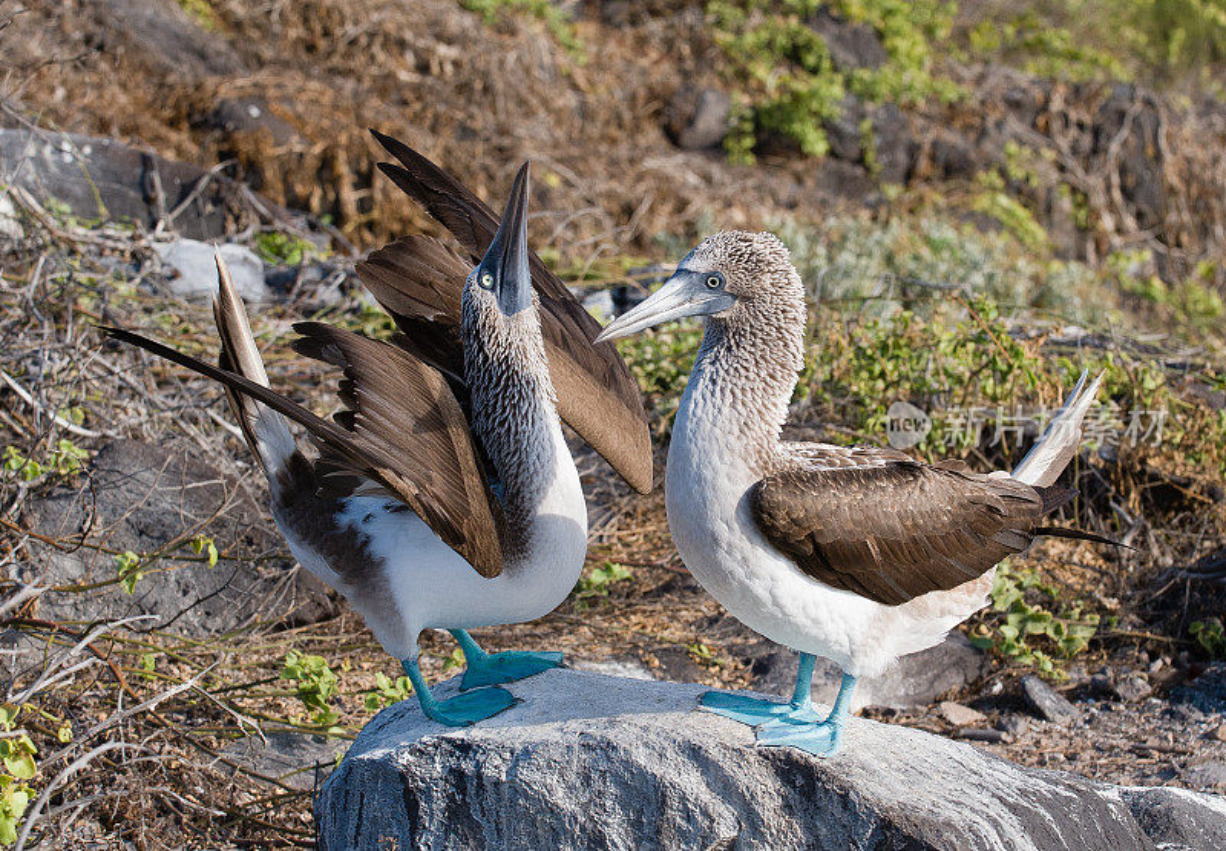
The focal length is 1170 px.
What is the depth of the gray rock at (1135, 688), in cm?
476.6
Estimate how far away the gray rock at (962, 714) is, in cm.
463.9
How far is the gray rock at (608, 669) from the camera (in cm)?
469.1
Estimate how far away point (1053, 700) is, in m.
4.633
